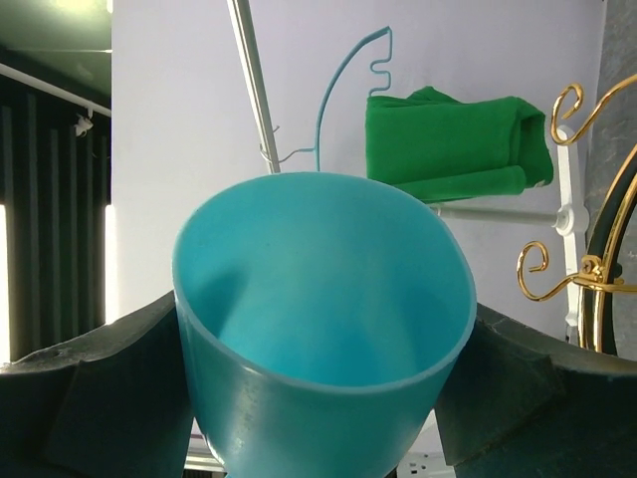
[INFO] depth of the point at (269, 36) (inches): 29.6
[INFO] farther item, the point at (75, 285) vs the point at (336, 183): point at (75, 285)
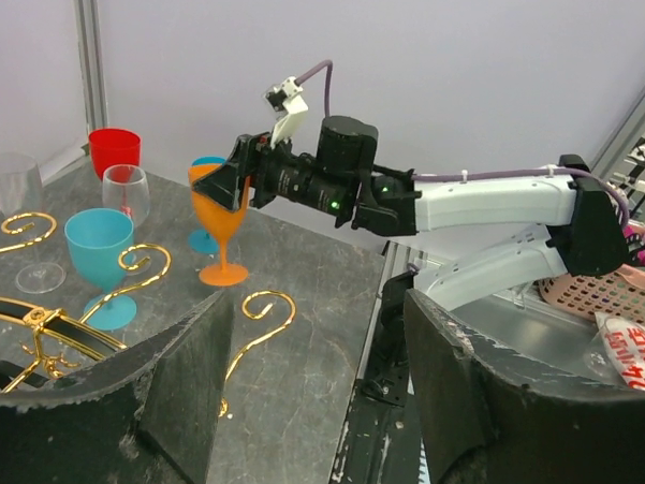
[INFO] depth of the point at (179, 108) (inches): 35.8
[INFO] farther item, the point at (118, 441) vs the point at (362, 328): point at (362, 328)
